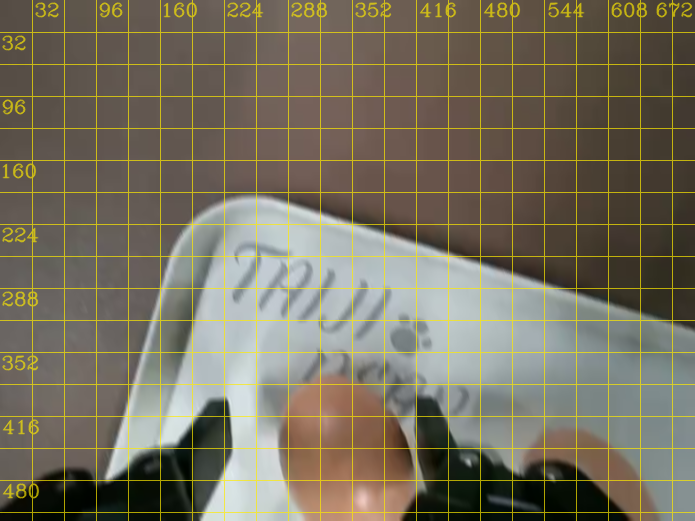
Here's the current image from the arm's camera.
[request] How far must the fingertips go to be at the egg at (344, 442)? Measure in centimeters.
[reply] roughly 2.7 centimetres
